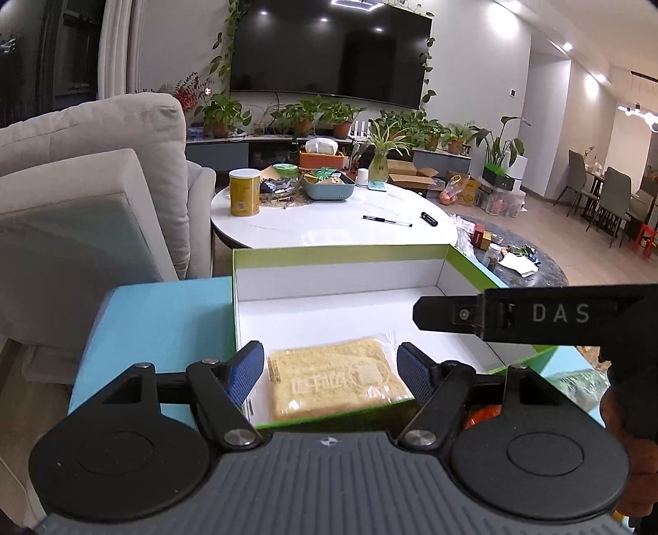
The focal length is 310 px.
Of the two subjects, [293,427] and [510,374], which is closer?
[510,374]

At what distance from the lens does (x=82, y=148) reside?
0.907 feet

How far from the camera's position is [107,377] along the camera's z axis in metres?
0.225

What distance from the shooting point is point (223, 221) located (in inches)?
30.55

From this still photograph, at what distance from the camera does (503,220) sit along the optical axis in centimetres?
248.0

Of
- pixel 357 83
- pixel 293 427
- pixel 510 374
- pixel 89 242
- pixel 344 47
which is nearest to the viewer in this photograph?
pixel 510 374

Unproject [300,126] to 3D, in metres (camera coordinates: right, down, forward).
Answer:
(-0.211, -1.120, 2.129)

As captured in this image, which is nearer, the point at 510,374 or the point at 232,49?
the point at 510,374

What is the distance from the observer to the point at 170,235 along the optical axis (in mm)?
470

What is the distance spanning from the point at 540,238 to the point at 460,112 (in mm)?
1430

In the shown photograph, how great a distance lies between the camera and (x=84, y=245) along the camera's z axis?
28.6cm

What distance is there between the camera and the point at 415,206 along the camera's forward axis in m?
1.024

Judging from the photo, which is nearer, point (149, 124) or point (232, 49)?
point (149, 124)

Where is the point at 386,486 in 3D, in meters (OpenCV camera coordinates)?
(0.010, 0.038, 0.046)

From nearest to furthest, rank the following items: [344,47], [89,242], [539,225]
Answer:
[89,242] → [344,47] → [539,225]

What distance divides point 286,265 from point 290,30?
2.336 meters

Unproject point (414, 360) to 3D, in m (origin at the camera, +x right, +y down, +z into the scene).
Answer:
(0.035, 0.035, 0.121)

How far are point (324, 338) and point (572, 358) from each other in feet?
1.104

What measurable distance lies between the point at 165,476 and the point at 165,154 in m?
0.435

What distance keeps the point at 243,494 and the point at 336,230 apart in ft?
2.495

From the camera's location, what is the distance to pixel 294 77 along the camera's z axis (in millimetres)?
2002

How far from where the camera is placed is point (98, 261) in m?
0.318

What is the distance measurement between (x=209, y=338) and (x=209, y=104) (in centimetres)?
219.1
